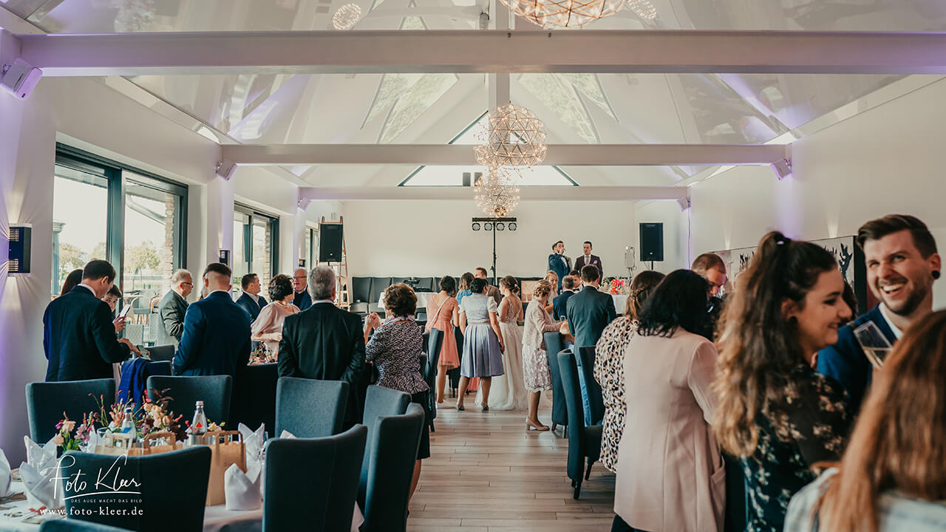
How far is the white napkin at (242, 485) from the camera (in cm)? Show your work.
Endpoints: (234, 463), (234, 510)
Physical size: about 16.8 cm
Size in the image = 510 - 463 = 47 px
Focal length: about 640 px
Depth = focal length * physical size / size in the image = 640 * 16.8 / 47 = 228.8 cm
